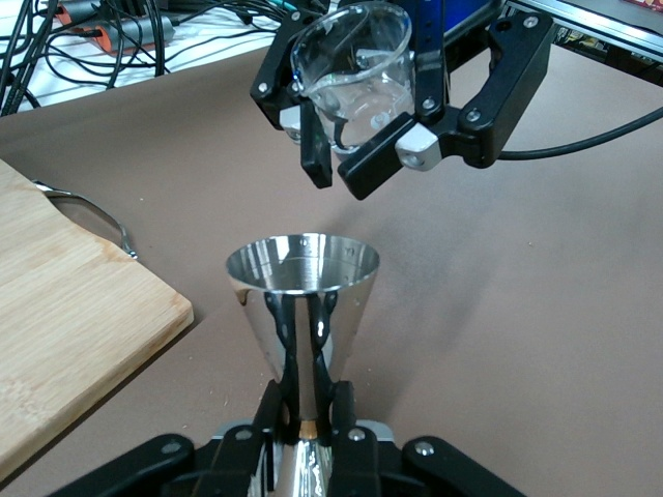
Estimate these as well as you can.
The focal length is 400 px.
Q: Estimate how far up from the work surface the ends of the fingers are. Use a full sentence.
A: The fingertips are 73 mm off the work surface.
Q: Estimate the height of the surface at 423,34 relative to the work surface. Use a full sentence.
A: The surface at 423,34 is 179 mm above the work surface.
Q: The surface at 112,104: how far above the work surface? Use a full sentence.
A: Relative to the work surface, the height of the surface at 112,104 is 0 mm.
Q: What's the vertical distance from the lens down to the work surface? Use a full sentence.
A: The lens's height over the work surface is 233 mm.
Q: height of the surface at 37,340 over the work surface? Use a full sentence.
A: The surface at 37,340 is 18 mm above the work surface.
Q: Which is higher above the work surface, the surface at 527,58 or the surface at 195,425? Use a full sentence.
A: Of the surface at 527,58 and the surface at 195,425, the surface at 527,58 is higher.
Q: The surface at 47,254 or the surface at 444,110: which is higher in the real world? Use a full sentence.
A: Of the surface at 47,254 and the surface at 444,110, the surface at 444,110 is higher.
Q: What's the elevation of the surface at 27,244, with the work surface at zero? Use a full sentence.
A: Measured up from the work surface, the surface at 27,244 is at 18 mm.
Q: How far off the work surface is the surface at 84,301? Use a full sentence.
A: The surface at 84,301 is 18 mm above the work surface.
